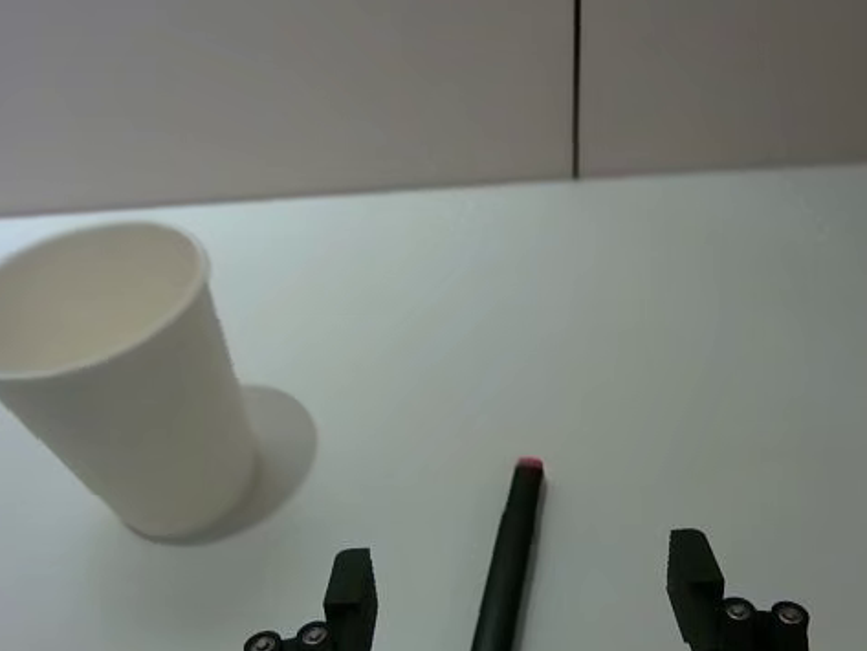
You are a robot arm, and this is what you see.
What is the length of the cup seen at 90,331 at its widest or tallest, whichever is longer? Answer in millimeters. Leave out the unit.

123

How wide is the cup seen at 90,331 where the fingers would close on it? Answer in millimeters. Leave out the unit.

83

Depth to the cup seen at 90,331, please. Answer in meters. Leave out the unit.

0.290

